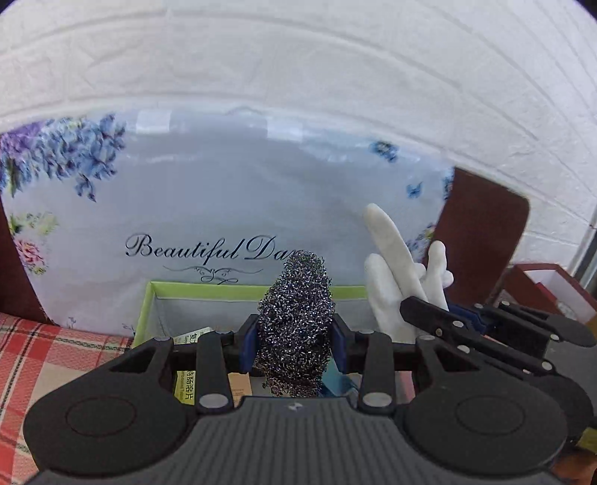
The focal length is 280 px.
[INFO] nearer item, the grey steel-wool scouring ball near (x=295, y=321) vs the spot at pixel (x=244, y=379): The grey steel-wool scouring ball near (x=295, y=321).
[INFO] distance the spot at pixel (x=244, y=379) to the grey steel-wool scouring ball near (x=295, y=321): 14.5 centimetres.
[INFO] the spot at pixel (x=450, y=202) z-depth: 27.5 centimetres.
